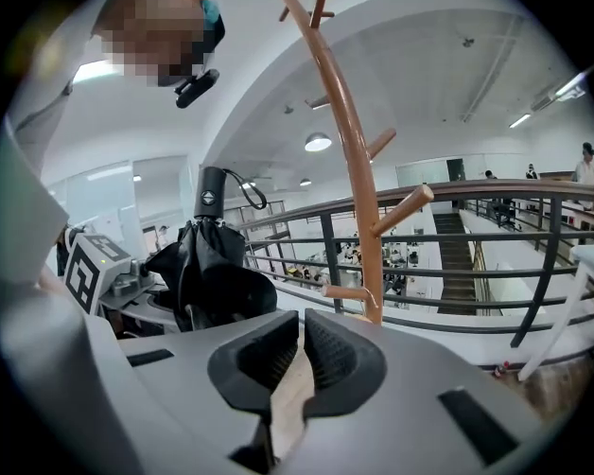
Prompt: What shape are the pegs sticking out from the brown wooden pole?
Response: They are short, rounded cylinders.

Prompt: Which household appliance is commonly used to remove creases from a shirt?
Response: An iron

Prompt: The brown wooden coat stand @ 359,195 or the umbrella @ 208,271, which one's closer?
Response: Pretty sure it's the umbrella.

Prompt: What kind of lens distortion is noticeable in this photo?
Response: Wide-angle fisheye distortion

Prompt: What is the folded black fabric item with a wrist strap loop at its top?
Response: A folding umbrella

